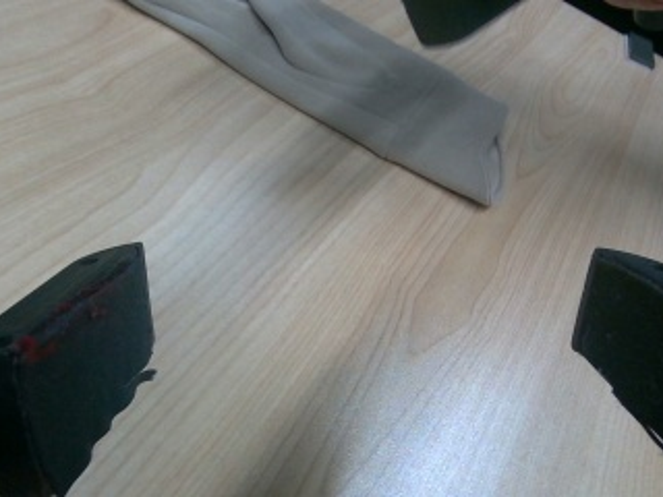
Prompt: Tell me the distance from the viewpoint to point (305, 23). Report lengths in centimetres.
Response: About 26.7 centimetres.

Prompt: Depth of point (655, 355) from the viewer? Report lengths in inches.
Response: About 2.9 inches.

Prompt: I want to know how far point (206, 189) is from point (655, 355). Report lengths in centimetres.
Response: About 16.0 centimetres.

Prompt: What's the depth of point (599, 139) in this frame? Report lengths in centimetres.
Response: About 28.2 centimetres.

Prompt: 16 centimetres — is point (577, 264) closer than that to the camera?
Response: No.

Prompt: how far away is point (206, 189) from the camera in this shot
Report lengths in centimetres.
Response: About 18.7 centimetres.

